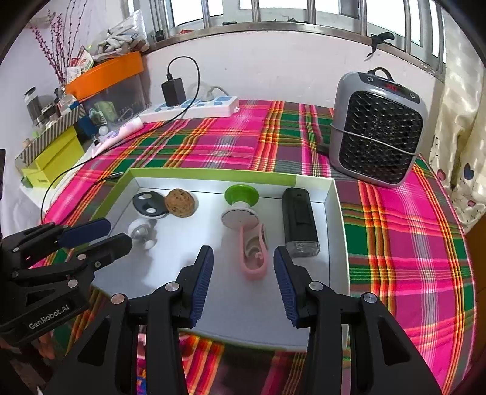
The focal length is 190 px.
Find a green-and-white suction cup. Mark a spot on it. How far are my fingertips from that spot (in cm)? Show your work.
Where the fingertips would meet: at (243, 255), depth ≈ 12.9 cm
Green-and-white suction cup: at (240, 196), depth ≈ 16.6 cm
Ahead = object depth - fingertip depth = 16.6 - 12.9 = 3.7 cm
Right of the fingertips ≈ -0.2 cm
Down from the fingertips ≈ -4.3 cm
Straight-line distance = sqrt(ahead^2 + right^2 + down^2) = sqrt(3.7^2 + (-0.2)^2 + (-4.3)^2) = 5.7 cm
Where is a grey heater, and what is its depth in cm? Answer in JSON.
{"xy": [378, 119], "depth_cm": 14.1}
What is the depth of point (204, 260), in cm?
10.1
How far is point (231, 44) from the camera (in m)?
0.361
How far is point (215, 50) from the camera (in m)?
0.381
